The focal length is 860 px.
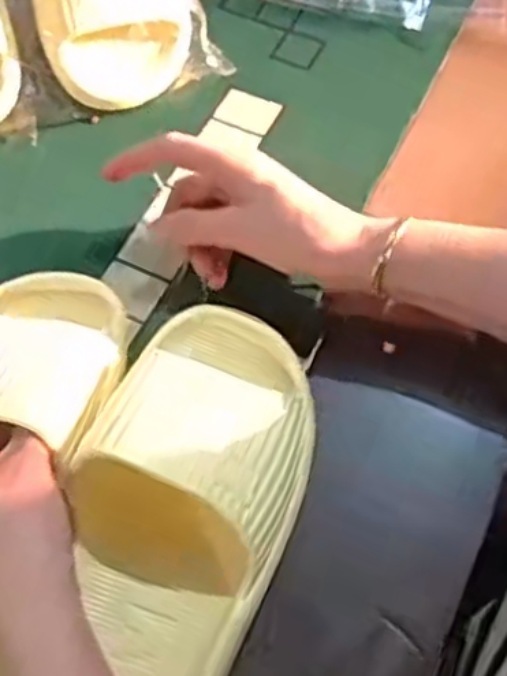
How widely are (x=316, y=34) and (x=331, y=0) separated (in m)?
0.032

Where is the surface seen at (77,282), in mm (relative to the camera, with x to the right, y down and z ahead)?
(-101, -33, 495)

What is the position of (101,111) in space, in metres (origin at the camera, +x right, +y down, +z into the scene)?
(-0.103, -0.155, 0.572)

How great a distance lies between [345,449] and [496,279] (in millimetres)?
124

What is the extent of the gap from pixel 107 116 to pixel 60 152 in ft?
0.130

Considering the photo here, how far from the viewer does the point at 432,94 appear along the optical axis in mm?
578

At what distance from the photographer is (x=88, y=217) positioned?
0.553 metres

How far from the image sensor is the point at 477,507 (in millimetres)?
463

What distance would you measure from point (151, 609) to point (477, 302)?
22.1 cm

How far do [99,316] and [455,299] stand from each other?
0.196 m

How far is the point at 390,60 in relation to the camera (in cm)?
60.0

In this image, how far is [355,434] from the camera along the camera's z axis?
47.7 centimetres

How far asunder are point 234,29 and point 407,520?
1.201 feet

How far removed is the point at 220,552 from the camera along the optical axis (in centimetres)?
43.5

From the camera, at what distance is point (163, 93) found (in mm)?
577

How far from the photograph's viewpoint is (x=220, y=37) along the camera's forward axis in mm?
598

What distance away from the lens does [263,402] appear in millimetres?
440

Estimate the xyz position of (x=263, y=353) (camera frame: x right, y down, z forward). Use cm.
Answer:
(0.6, 0.7, 46.9)
